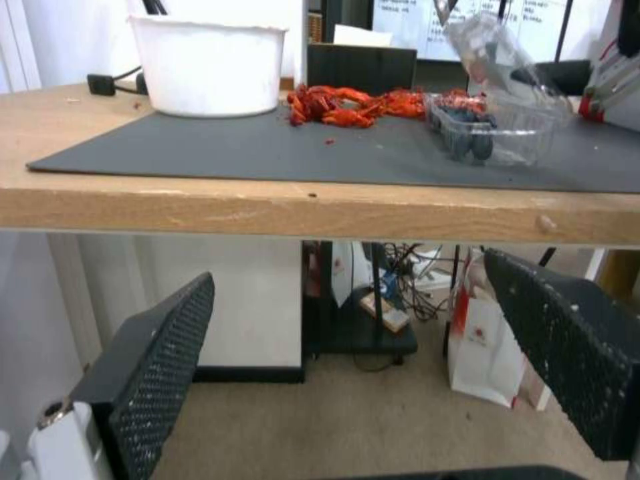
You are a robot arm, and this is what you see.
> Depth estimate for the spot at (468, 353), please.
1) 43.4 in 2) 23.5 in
1) 43.4 in
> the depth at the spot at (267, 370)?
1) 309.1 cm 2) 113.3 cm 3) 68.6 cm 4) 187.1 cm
2) 113.3 cm
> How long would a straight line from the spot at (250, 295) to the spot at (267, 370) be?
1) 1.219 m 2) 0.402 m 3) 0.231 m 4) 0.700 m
3) 0.231 m
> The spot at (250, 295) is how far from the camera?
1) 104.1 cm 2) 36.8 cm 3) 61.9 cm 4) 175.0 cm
1) 104.1 cm
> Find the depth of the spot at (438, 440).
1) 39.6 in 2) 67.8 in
1) 39.6 in
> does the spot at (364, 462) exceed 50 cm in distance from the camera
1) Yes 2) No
1) Yes
